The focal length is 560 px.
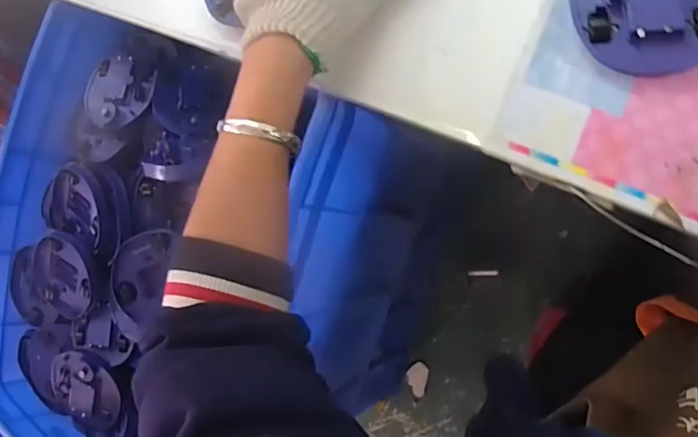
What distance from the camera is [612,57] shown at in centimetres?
31.4

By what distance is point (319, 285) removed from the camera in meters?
0.525

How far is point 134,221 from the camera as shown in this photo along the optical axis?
62.4cm

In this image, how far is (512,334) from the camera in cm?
102.4

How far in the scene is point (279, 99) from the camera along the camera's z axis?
352 millimetres

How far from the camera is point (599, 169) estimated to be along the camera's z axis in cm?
32.4

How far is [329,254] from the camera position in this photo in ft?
1.736

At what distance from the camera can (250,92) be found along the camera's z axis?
1.172 ft
